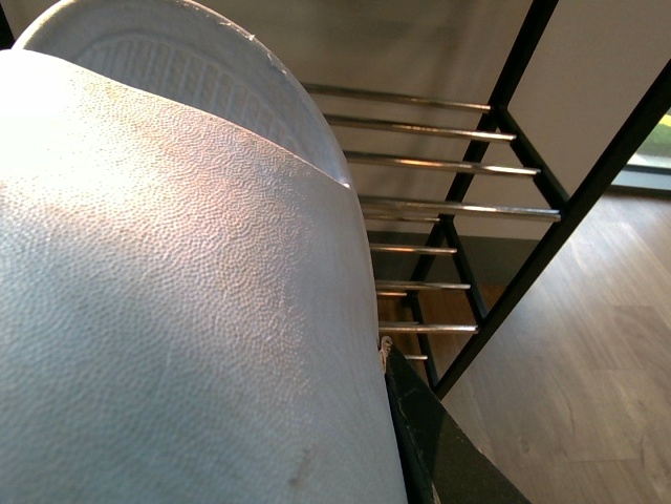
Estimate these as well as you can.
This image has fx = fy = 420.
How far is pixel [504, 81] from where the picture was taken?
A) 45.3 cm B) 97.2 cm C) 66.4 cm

A

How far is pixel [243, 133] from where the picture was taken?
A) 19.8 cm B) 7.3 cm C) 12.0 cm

B

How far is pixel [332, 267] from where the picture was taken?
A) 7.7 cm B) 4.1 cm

A

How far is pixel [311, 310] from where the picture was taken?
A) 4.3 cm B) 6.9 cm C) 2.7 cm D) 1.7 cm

B

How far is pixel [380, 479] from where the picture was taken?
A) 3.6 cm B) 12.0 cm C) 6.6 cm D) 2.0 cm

C

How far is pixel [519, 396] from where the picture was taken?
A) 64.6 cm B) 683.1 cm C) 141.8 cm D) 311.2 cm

A

